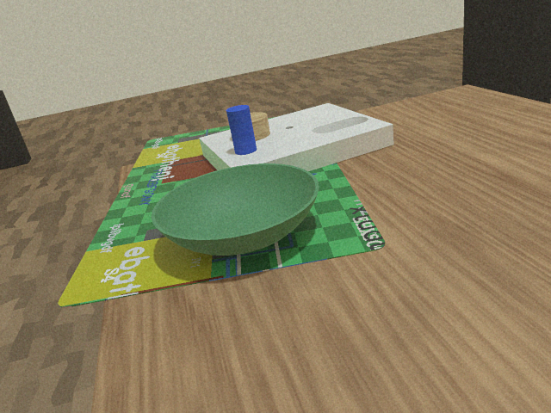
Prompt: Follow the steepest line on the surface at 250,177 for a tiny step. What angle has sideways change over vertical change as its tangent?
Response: around 33 degrees

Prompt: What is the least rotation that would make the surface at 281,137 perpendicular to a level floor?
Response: around 90 degrees

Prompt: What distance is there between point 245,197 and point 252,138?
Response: around 10.2 centimetres

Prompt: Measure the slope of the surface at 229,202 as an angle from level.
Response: around 37 degrees

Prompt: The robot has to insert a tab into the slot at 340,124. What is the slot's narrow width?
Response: around 3.3 centimetres

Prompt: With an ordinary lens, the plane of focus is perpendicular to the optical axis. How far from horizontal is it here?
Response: around 64 degrees

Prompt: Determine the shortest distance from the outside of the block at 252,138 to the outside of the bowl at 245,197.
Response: around 2.2 centimetres

